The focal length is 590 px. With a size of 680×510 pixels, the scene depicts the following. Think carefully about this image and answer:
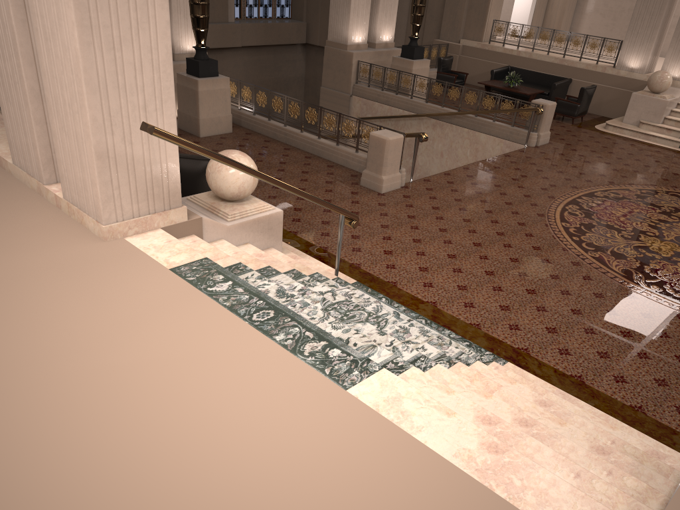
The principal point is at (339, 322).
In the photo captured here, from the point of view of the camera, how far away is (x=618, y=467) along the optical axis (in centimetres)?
332

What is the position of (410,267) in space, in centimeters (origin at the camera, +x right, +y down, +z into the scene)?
(81, -64, 678)

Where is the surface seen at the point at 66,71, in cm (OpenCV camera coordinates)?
(-190, -174, 406)

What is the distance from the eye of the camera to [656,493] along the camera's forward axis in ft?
10.4

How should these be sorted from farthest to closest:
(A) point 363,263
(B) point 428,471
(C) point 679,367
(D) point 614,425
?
(A) point 363,263, (C) point 679,367, (D) point 614,425, (B) point 428,471

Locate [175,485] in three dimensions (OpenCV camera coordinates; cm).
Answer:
(-73, 73, 261)

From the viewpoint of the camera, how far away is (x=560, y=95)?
49.4 ft

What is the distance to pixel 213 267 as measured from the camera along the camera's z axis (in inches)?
171

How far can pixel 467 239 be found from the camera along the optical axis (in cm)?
760

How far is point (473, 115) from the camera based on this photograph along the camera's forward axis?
12.5m

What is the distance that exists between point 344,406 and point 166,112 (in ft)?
9.15

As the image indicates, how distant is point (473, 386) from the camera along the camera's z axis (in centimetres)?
383

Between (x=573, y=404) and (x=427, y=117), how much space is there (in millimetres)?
10220

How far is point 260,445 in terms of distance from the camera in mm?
2858

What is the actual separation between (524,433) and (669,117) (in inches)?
508

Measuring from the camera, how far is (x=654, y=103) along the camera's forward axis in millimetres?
13147

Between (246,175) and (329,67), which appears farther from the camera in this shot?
(329,67)

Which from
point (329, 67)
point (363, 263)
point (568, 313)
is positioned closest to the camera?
point (568, 313)

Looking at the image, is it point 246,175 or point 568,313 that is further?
point 568,313

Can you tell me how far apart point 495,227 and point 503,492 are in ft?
19.2

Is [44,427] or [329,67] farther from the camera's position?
[329,67]

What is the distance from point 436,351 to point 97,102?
9.79ft

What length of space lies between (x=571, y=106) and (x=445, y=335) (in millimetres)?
10951
